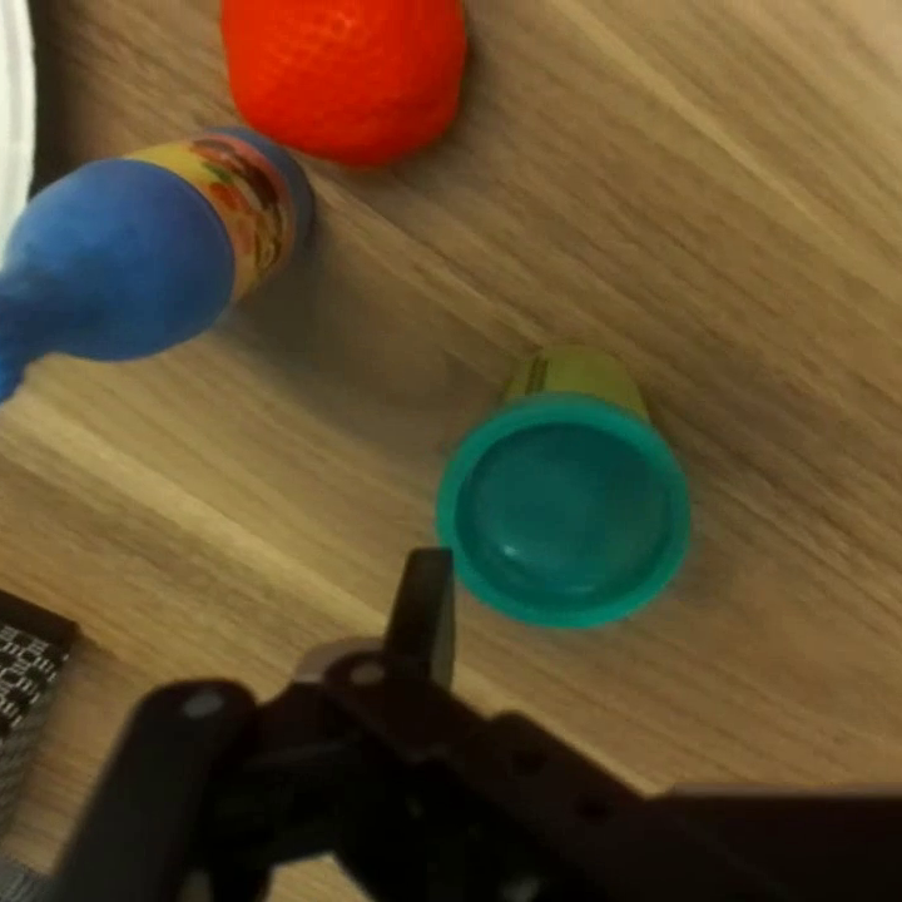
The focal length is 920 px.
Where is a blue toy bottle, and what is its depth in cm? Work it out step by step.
Position in the image: (165, 227)
Edges: (60, 180), (123, 358)
Apparent span = √((123 − 60)² + (358 − 180)²) = 189 px
Real span ≈ 3.1 cm
Depth = focal length × real span ÷ apparent span = 920 × 3.1 ÷ 189 = 15.1 cm
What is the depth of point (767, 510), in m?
0.238
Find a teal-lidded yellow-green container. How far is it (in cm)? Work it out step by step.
Position in the image: (560, 499)
Edges: (504, 400), (621, 617)
Apparent span = √((621 − 504)² + (617 − 400)²) = 247 px
Real span ≈ 5.2 cm
Depth = focal length × real span ÷ apparent span = 920 × 5.2 ÷ 247 = 19.4 cm
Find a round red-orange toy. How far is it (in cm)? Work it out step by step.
Position in the image: (343, 64)
Edges: (231, 83), (459, 83)
Apparent span = 459 − 231 = 228 px
Real span ≈ 4.1 cm
Depth = focal length × real span ÷ apparent span = 920 × 4.1 ÷ 228 = 16.5 cm
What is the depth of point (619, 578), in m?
0.191
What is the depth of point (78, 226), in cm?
14.0
